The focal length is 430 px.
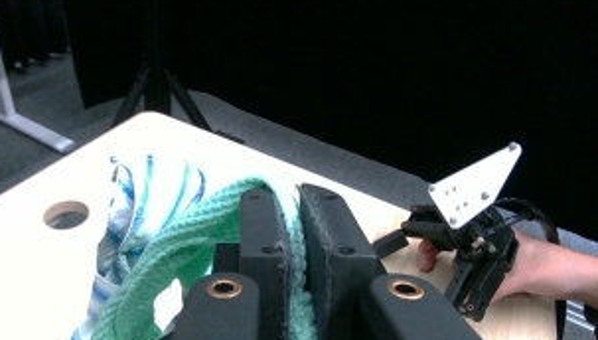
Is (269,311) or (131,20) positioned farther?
(131,20)

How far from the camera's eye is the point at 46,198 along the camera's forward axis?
0.47m

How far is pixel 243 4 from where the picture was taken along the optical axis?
49.31 inches

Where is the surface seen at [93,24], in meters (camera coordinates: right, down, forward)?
(-0.721, -0.510, 1.457)

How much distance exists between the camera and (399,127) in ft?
3.63

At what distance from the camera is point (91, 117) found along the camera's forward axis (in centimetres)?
179.7

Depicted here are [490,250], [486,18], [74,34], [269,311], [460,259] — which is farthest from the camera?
[74,34]

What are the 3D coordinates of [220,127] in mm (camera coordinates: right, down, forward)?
(-353, -186, 1887)

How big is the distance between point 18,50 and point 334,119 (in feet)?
5.64

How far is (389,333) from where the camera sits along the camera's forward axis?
6.5cm

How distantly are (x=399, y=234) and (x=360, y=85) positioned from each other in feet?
2.35

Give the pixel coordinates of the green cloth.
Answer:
(170, 275)

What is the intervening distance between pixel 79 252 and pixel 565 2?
0.90 metres

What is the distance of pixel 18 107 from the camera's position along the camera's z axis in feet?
5.78

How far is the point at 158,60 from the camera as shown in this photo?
5.040 feet

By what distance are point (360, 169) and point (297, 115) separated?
1.924ft

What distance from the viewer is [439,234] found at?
1.465 feet

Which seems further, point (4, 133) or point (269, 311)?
point (4, 133)
